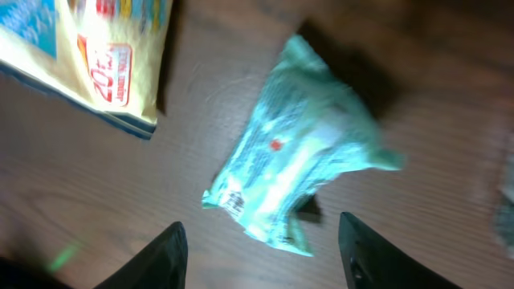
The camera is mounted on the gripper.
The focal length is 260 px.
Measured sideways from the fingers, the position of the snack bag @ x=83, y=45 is 8 cm left.
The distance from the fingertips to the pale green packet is 5 cm.
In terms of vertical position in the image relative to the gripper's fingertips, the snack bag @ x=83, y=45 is further up.
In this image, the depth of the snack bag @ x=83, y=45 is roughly 12 cm.
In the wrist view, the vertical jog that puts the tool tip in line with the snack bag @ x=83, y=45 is 6 cm up.
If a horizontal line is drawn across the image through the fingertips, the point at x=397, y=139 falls above it.
